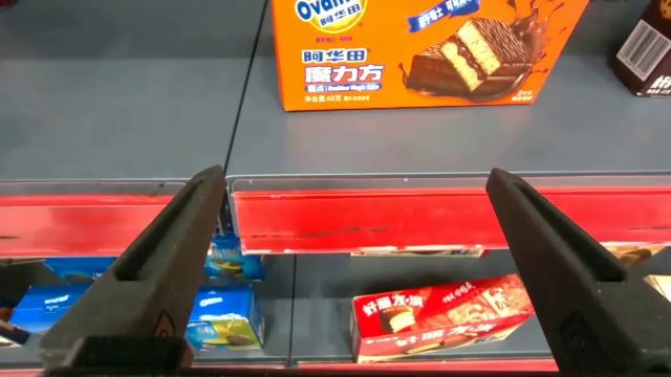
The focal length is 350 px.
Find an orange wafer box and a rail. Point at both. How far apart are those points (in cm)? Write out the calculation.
Orange wafer box: at (419, 52), depth ≈ 21.3 cm
Rail: at (419, 215), depth ≈ 20.8 cm
Difference across the image ≈ 10.0 cm
Depth difference = 21.3 - 20.8 = 0.5 cm
Distance = √(difference across the image² + depth difference²) = √(10.0² + 0.5²) = 10.0 cm
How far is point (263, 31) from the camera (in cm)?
31.1
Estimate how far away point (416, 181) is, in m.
0.204
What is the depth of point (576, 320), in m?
0.079
